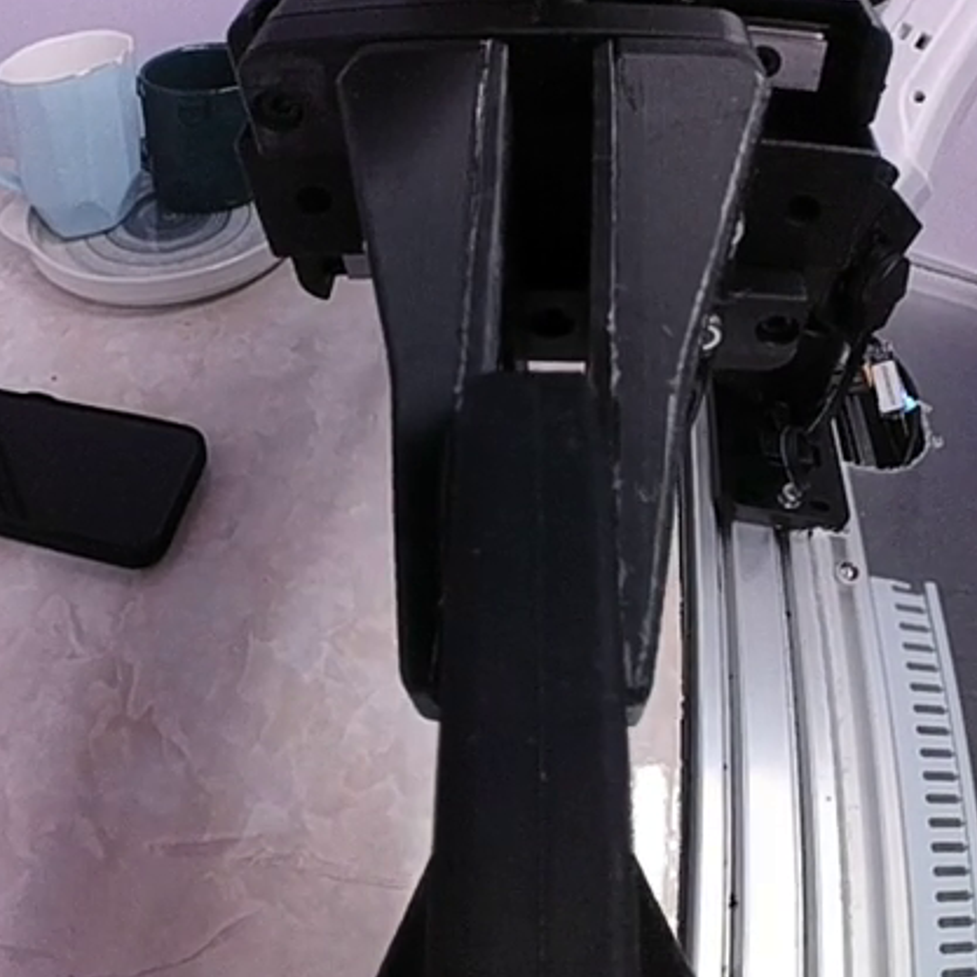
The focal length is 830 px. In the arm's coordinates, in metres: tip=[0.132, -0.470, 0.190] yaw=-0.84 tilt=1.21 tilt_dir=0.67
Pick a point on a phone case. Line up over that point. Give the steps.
Phone case: pixel (528, 846)
Going straight down, the gripper lands at: (528, 881)
Offset right in the image ≈ -0.009 m
Offset up in the image ≈ -0.013 m (as if seen from straight overhead; perspective puts the point's pixel above the landing spot)
Image right, in the arm's axes = (cos(yaw), sin(yaw)) = (cos(-0.84), sin(-0.84)) = (0.667, -0.745)
Image up, in the arm's axes = (-sin(yaw), cos(yaw)) = (0.745, 0.667)
Move = offset right · image right + offset up · image up = -0.009 · (0.667, -0.745) + (-0.013) · (0.745, 0.667) = (-0.016, -0.002) m
Goal = tip + move = (0.132, -0.470) + (-0.016, -0.002) = (0.116, -0.472) m
Distance to move = √((-0.016)² + (-0.002)²) = 0.016 m
Lined up to begin with (within 0.02 m)? 0.016 < 0.02, so yes
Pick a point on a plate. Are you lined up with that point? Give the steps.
Plate: pixel (141, 265)
Going straight down, the gripper lands at: (528, 881)
Offset right in the image ≈ -0.193 m
Offset up in the image ≈ 0.356 m
Image right, in the arm's axes = (cos(yaw), sin(yaw)) = (cos(-0.84), sin(-0.84)) = (0.667, -0.745)
Image up, in the arm's axes = (-sin(yaw), cos(yaw)) = (0.745, 0.667)
Move = offset right · image right + offset up · image up = -0.193 · (0.667, -0.745) + 0.356 · (0.745, 0.667) = (0.136, 0.381) m
Goal = tip + move = (0.132, -0.470) + (0.136, 0.381) = (0.268, -0.089) m
Distance to move = √(0.136² + 0.381²) = 0.405 m
Lined up (within 0.02 m)? 0.405 ≥ 0.02, so no
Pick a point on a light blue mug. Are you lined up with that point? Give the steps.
Light blue mug: pixel (66, 125)
Going straight down, the gripper lands at: (528, 881)
Offset right in the image ≈ -0.234 m
Offset up in the image ≈ 0.370 m
Image right, in the arm's axes = (cos(yaw), sin(yaw)) = (cos(-0.84), sin(-0.84)) = (0.667, -0.745)
Image up, in the arm's axes = (-sin(yaw), cos(yaw)) = (0.745, 0.667)
Move = offset right · image right + offset up · image up = -0.234 · (0.667, -0.745) + 0.370 · (0.745, 0.667) = (0.120, 0.421) m
Goal = tip + move = (0.132, -0.470) + (0.120, 0.421) = (0.252, -0.049) m
Distance to move = √(0.120² + 0.421²) = 0.438 m
Lined up (within 0.02 m)? 0.438 ≥ 0.02, so no
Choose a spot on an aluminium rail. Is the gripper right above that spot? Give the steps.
Aluminium rail: pixel (797, 682)
Going straight down, the gripper lands at: (528, 881)
Offset right in the image ≈ 0.146 m
Offset up in the image ≈ 0.131 m
Image right, in the arm's axes = (cos(yaw), sin(yaw)) = (cos(-0.84), sin(-0.84)) = (0.667, -0.745)
Image up, in the arm's axes = (-sin(yaw), cos(yaw)) = (0.745, 0.667)
Move = offset right · image right + offset up · image up = 0.146 · (0.667, -0.745) + 0.131 · (0.745, 0.667) = (0.195, -0.021) m
Goal = tip + move = (0.132, -0.470) + (0.195, -0.021) = (0.327, -0.491) m
Distance to move = √(0.195² + (-0.021)²) = 0.196 m
Lined up (within 0.02 m)? 0.196 ≥ 0.02, so no
